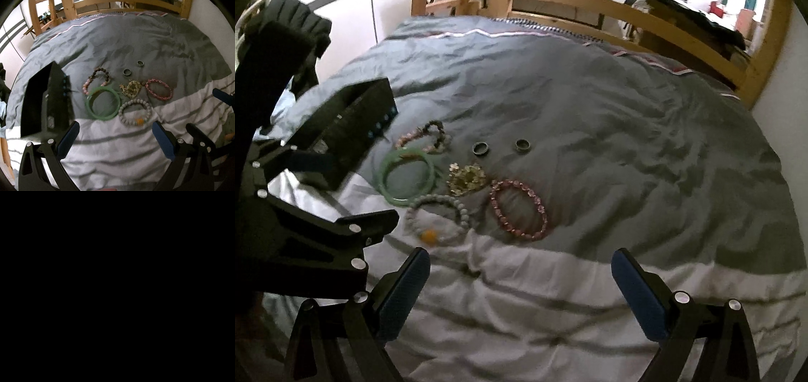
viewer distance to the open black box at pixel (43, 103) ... 20.5 centimeters.
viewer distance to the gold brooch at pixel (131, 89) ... 21.5 centimeters.
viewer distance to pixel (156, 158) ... 13.9 centimeters.
